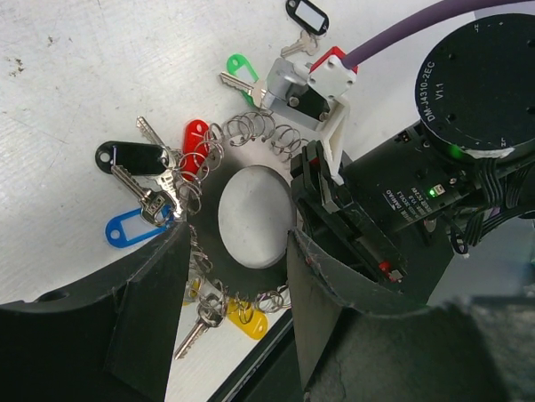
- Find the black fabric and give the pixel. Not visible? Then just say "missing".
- missing
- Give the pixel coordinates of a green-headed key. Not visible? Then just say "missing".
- <241, 67>
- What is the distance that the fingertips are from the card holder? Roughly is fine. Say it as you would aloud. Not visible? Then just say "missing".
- missing
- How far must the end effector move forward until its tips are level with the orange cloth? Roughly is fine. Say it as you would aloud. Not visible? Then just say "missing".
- missing
